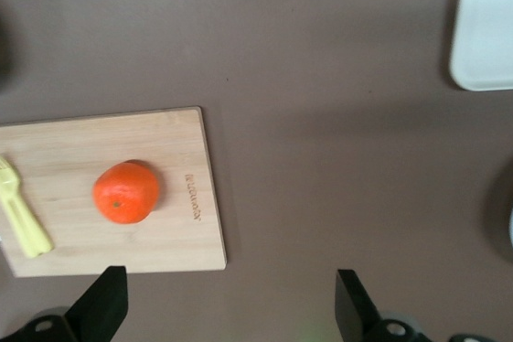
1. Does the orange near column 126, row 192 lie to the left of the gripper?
Yep
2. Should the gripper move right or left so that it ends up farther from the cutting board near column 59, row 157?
Right
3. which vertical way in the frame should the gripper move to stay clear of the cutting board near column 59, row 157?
Down
